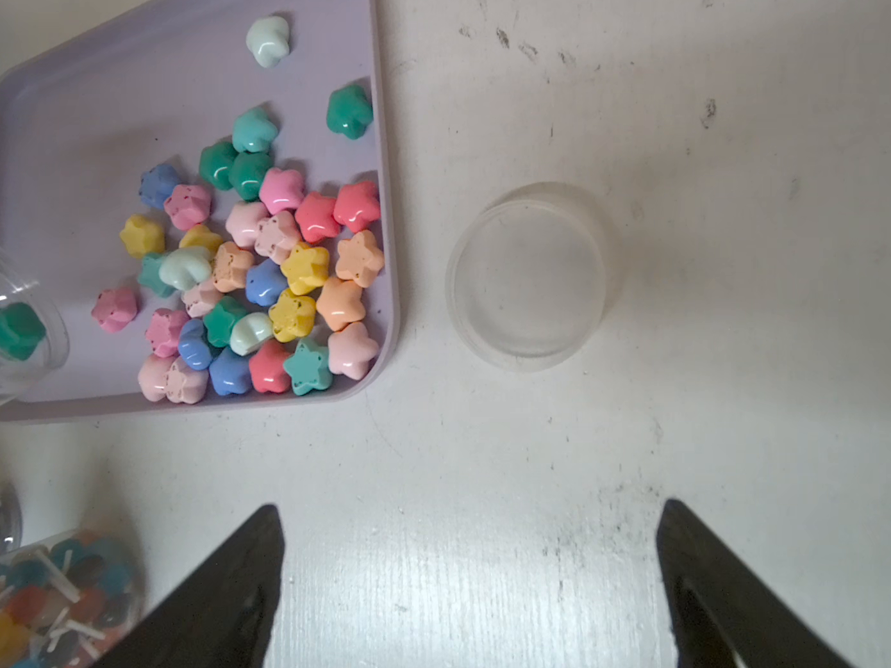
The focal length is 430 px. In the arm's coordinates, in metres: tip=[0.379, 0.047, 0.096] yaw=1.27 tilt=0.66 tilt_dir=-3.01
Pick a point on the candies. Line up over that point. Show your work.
Candies: pixel (260, 269)
Going straight down, the gripper lands at: (526, 444)
Offset right in the image ≈ -0.129 m
Offset up in the image ≈ 0.072 m
Image right, in the arm's axes = (cos(yaw), sin(yaw)) = (cos(1.27), sin(1.27)) = (0.296, 0.955)
Image up, in the arm's axes = (-sin(yaw), cos(yaw)) = (-0.955, 0.296)
Move = offset right × image right + offset up × image up = -0.129 × (0.296, 0.955) + 0.072 × (-0.955, 0.296) = (-0.107, -0.102) m
New position = tip + move = (0.379, 0.047) + (-0.107, -0.102) = (0.272, -0.055) m
Distance to move = √((-0.107)² + (-0.102)²) = 0.148 m
Lined up before moving (within 0.02 m)? 0.148 ≥ 0.02, so no
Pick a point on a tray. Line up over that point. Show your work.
Tray: pixel (52, 129)
Going straight down, the gripper lands at: (526, 444)
Offset right in the image ≈ -0.326 m
Offset up in the image ≈ 0.173 m
Image right, in the arm's axes = (cos(yaw), sin(yaw)) = (cos(1.27), sin(1.27)) = (0.296, 0.955)
Image up, in the arm's axes = (-sin(yaw), cos(yaw)) = (-0.955, 0.296)
Move = offset right × image right + offset up × image up = -0.326 × (0.296, 0.955) + 0.173 × (-0.955, 0.296) = (-0.262, -0.260) m
New position = tip + move = (0.379, 0.047) + (-0.262, -0.260) = (0.117, -0.213) m
Distance to move = √((-0.262)² + (-0.260)²) = 0.369 m
Lined up before moving (within 0.02 m)? 0.369 ≥ 0.02, so no
